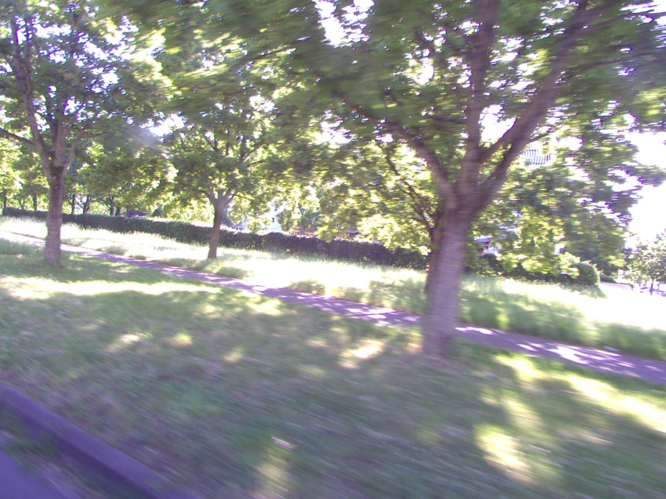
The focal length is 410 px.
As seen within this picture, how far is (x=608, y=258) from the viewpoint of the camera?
13.4 metres

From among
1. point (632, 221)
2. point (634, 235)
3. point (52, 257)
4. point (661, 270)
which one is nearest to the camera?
point (52, 257)

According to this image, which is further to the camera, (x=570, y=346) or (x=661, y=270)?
(x=661, y=270)

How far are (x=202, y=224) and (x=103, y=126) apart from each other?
1405 inches

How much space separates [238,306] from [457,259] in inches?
175

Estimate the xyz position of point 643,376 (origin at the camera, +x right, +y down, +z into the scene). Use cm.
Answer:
(467, 184, 628)

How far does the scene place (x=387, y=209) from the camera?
41.0 feet

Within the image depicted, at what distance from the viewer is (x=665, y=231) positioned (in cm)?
5391

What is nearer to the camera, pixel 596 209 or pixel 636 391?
pixel 636 391

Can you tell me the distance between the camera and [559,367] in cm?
616

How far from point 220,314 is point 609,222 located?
528 inches

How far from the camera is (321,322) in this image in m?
7.59

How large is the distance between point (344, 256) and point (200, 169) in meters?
21.0

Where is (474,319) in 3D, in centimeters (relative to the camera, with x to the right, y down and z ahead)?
(339, 163, 990)

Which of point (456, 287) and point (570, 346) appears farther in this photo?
point (570, 346)

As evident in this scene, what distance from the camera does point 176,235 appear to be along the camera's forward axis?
42.3 m

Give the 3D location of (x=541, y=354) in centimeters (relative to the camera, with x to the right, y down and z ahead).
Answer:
(354, 172, 705)

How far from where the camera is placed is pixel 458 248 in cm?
582

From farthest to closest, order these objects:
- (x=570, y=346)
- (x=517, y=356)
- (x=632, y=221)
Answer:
(x=632, y=221), (x=570, y=346), (x=517, y=356)

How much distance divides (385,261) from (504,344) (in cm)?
2757

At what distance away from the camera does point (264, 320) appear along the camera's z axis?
709 centimetres

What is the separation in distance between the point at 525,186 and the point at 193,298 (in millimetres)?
9368

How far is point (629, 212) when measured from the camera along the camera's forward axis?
12.2 meters
